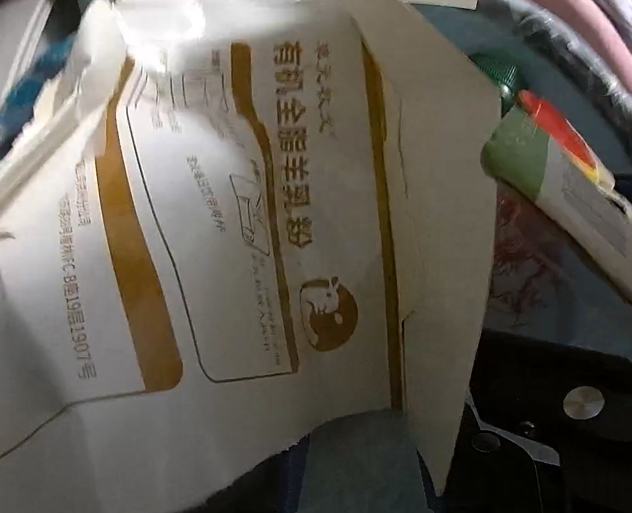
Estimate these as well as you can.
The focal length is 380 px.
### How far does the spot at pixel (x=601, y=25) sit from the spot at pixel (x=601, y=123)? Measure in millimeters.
628

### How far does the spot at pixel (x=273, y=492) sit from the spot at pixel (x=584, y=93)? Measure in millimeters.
162

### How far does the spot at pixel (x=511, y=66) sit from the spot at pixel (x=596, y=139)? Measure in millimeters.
43

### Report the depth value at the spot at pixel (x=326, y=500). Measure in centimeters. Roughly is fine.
10

